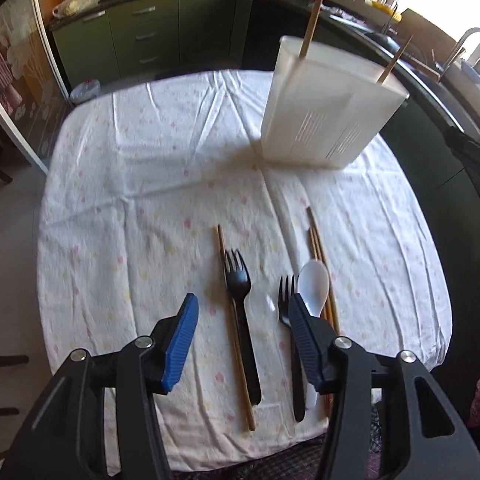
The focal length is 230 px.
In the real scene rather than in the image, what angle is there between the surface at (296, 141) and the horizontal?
89 deg

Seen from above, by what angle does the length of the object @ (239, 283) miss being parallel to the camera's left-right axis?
79 deg

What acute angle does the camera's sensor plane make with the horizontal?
20 deg

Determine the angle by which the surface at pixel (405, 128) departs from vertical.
0 deg

